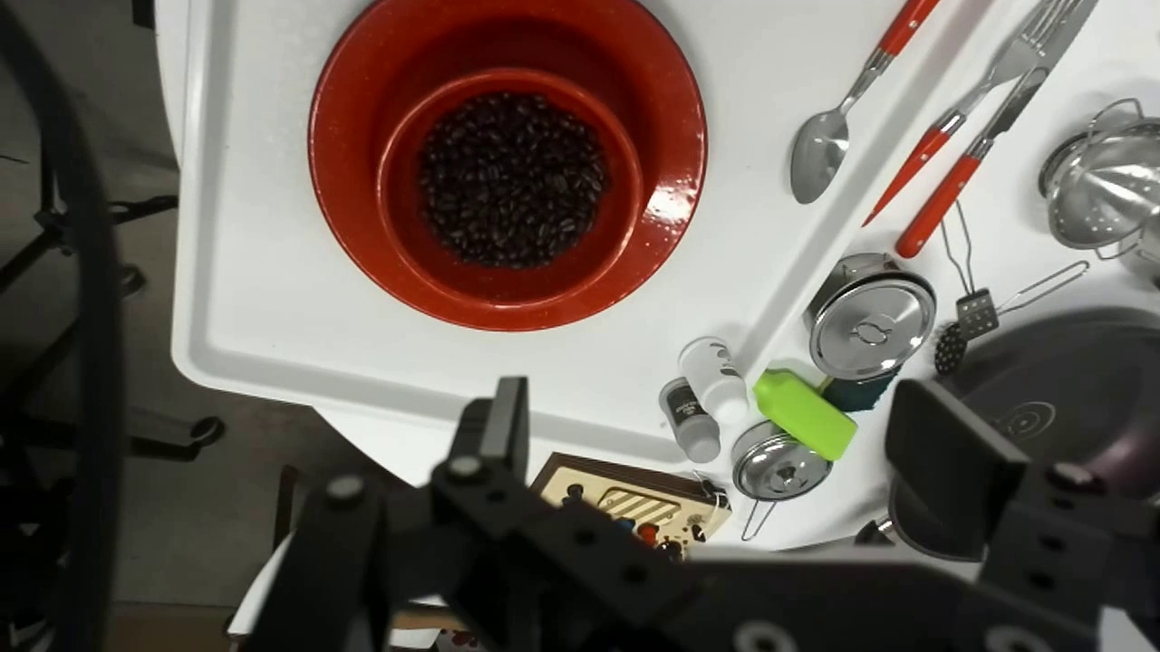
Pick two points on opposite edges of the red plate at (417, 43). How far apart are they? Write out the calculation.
Real size ≈ 26.3 cm
Edges: (311, 165), (704, 165)
Size in the image = 704 - 311 = 393 px
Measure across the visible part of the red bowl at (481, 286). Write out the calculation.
Real size ≈ 17.2 cm
Edges: (377, 193), (642, 182)
Size in the image = sqrt((642 - 377)^2 + (193 - 182)^2) = 265 px
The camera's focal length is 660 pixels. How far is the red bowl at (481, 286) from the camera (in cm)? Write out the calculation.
Depth = focal length * real size / size in the image = 660 * 17.2 / 265 = 42.8 cm
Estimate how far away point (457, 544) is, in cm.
11.1
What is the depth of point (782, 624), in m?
0.07
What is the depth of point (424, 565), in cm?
11.1
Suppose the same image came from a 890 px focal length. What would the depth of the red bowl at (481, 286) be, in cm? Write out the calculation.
Depth = focal length * real size / size in the image = 890 * 17.2 / 265 = 57.8 cm
